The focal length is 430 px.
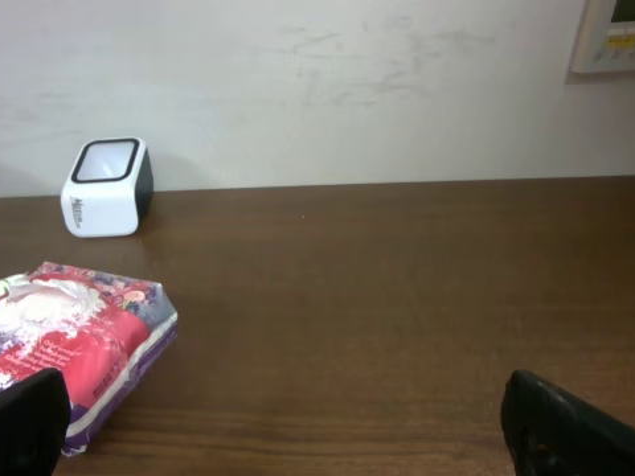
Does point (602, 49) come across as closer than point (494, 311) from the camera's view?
No

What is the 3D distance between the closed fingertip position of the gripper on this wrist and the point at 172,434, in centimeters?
21.8

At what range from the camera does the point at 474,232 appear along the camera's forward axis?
0.51 m

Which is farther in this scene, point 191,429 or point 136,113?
point 136,113

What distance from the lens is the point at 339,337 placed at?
0.35m

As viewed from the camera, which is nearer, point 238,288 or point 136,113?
point 238,288

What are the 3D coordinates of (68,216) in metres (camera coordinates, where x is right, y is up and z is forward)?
(-0.297, 0.026, 0.485)

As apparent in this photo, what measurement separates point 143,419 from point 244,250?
22.5 centimetres

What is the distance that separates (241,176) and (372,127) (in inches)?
7.80

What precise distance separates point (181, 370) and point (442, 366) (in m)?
0.20

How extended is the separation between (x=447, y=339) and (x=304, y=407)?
0.13 meters

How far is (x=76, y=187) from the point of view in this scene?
482 mm

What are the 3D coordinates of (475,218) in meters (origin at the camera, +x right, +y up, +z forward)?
(0.189, 0.023, 0.536)

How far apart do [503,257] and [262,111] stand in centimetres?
34.8

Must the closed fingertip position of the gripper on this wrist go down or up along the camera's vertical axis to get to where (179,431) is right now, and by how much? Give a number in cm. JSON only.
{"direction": "down", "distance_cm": 9.3}

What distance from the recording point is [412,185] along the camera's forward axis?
624 mm

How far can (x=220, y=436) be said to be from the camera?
0.889 feet

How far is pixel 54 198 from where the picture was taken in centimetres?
60.9

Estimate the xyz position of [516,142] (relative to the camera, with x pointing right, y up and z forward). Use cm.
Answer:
(27.4, 13.3, 61.8)

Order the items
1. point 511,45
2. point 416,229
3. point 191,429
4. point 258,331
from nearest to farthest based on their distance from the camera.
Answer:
point 191,429 → point 258,331 → point 416,229 → point 511,45

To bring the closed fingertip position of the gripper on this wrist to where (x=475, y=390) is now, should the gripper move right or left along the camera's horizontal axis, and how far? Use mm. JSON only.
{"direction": "right", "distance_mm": 118}

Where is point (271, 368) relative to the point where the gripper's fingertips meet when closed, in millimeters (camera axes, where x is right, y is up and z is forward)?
(-26, -64, 229)

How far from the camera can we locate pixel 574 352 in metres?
0.34

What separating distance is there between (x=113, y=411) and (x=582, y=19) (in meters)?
0.65

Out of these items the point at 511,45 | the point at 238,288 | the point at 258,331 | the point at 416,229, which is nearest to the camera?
the point at 258,331

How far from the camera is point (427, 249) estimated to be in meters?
0.47

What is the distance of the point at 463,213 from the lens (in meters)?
0.55
